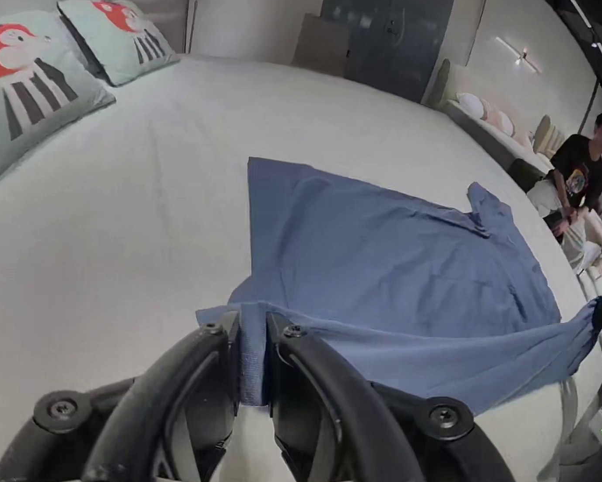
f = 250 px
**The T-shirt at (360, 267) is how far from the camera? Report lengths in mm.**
Depth: 281 millimetres.

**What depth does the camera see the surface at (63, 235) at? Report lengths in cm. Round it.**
19 centimetres.

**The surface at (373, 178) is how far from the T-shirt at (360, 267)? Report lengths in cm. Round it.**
21 centimetres or so.

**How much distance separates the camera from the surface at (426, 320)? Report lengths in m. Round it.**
Roughly 0.26 metres from the viewpoint.

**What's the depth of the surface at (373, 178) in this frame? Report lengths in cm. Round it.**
Depth: 42 centimetres.

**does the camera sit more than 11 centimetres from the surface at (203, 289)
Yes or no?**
yes

